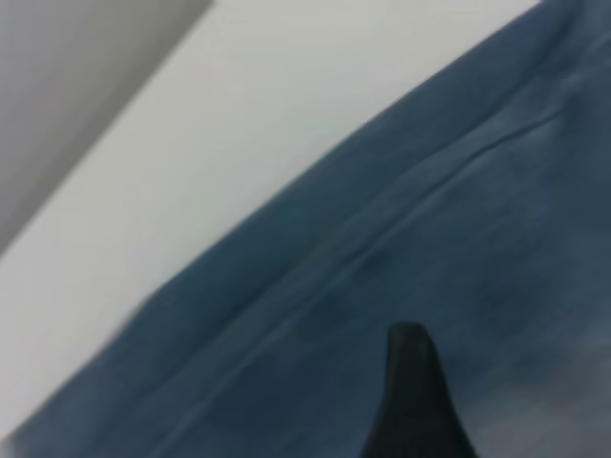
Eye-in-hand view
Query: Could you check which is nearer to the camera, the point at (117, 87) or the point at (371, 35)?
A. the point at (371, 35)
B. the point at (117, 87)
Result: A. the point at (371, 35)
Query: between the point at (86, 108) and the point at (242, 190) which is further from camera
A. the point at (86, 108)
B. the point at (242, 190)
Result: A. the point at (86, 108)
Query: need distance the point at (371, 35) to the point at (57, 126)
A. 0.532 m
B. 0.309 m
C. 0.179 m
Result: C. 0.179 m
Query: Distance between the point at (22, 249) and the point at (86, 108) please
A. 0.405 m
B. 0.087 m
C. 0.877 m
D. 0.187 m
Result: B. 0.087 m
